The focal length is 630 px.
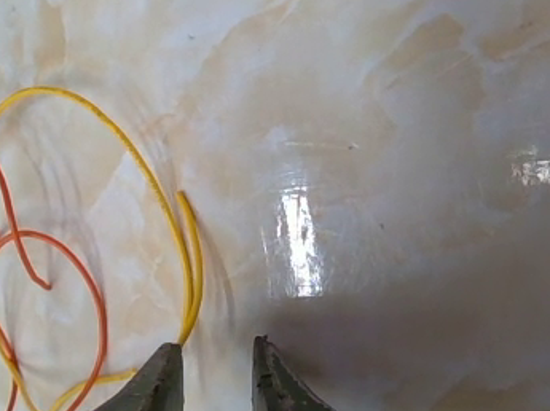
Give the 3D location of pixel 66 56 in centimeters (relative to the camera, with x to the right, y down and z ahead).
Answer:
(-5.9, -4.2, 17.7)

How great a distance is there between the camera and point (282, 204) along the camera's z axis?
0.466 feet

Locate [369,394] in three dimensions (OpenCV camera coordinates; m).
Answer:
(0.020, 0.041, 0.134)

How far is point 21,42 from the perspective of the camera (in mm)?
188

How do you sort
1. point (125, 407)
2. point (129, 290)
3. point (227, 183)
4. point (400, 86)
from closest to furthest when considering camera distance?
point (125, 407), point (400, 86), point (227, 183), point (129, 290)

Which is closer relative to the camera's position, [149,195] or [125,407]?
[125,407]

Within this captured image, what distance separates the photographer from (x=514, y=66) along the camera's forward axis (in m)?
0.113

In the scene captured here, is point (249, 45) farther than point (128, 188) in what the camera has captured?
No

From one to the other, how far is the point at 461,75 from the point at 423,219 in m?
0.027

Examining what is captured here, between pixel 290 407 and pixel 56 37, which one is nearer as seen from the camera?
pixel 290 407

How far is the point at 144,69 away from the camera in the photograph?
161 mm

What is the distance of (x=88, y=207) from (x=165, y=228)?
0.100ft

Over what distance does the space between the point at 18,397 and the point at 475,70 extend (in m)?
0.184

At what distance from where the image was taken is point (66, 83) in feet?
0.585

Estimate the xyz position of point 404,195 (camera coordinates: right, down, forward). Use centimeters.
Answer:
(2.5, -0.2, 12.6)

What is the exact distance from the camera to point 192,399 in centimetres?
16.4

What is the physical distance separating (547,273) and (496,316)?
0.041 feet

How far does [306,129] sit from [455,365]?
57 mm

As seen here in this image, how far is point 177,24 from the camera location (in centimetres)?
15.4

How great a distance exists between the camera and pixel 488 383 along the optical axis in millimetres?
120

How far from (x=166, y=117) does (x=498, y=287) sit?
0.088 metres

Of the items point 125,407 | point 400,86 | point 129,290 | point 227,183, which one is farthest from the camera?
point 129,290

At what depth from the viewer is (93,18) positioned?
0.555 feet
